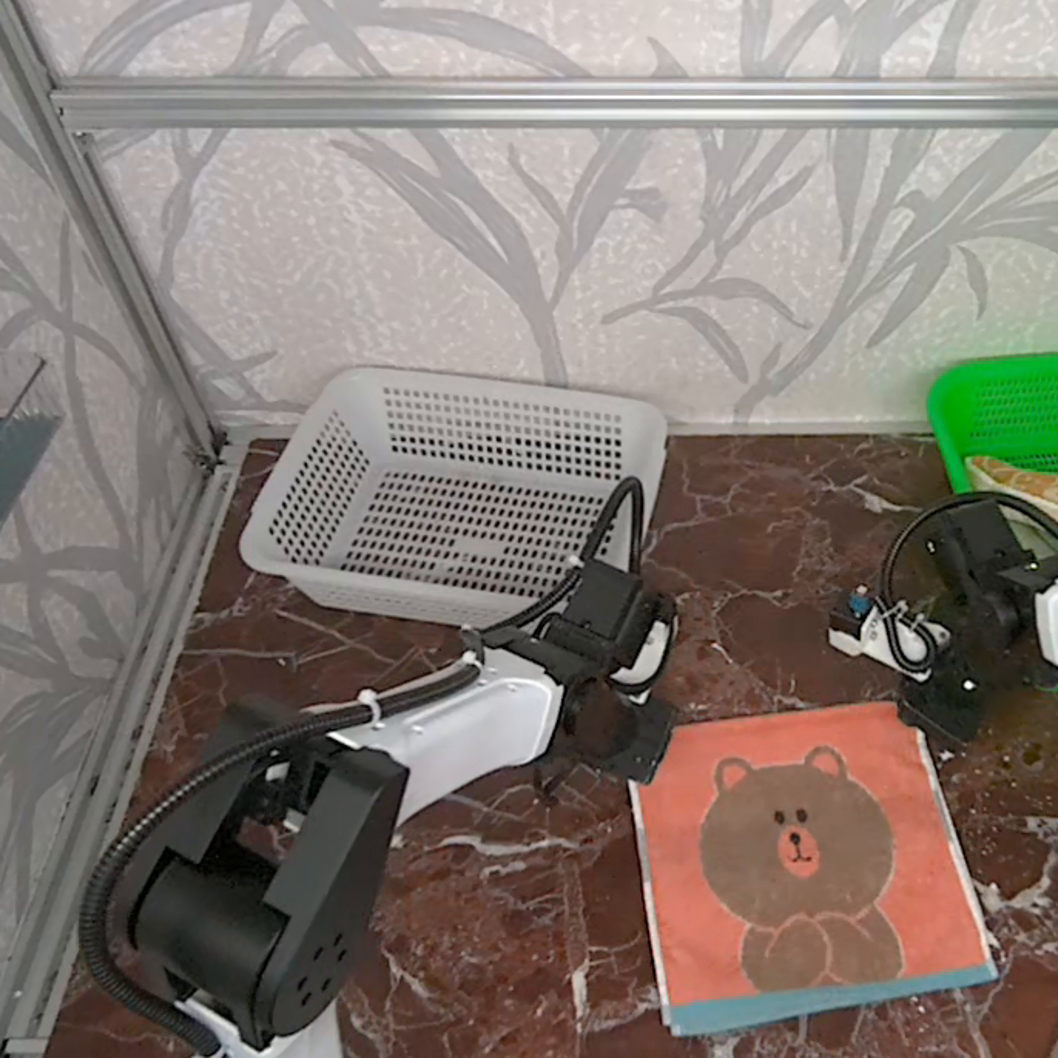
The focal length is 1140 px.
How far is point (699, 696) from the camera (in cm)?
103.1
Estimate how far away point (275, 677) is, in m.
1.048
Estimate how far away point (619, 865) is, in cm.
93.0
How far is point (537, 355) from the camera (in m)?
1.213
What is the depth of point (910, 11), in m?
0.937
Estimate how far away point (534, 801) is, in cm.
96.6
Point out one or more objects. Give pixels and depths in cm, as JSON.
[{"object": "aluminium frame rail", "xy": [77, 102], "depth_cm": 95.9}]
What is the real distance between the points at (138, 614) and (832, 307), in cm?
77.2
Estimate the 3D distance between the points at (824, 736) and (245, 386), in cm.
73.0
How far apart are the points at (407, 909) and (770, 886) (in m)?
0.289
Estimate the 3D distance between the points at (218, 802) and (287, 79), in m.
0.697
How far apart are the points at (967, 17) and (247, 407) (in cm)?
84.0
